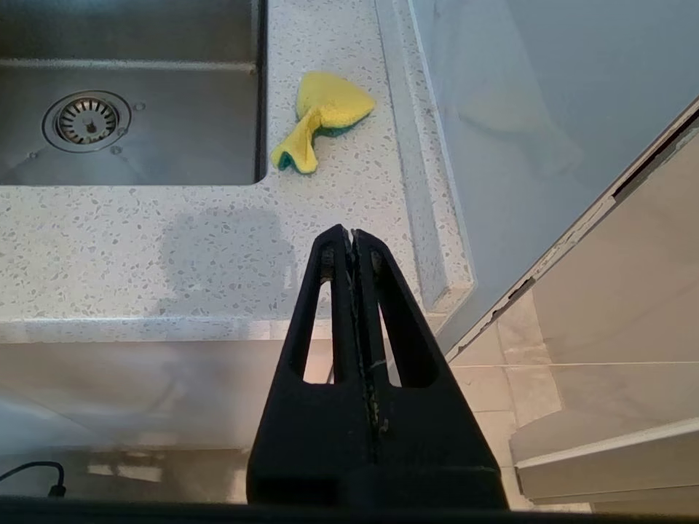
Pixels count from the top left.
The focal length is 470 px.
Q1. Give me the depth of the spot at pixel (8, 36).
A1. 611 mm

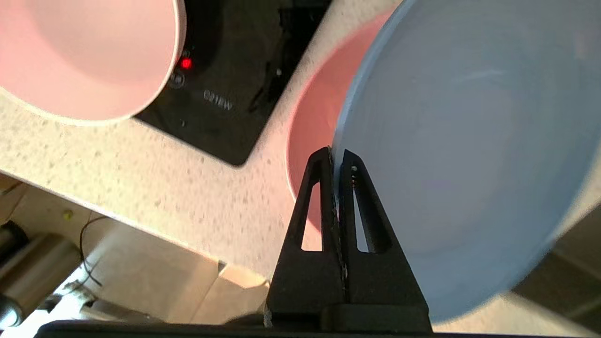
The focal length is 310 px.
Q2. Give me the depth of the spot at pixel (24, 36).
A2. 183 mm

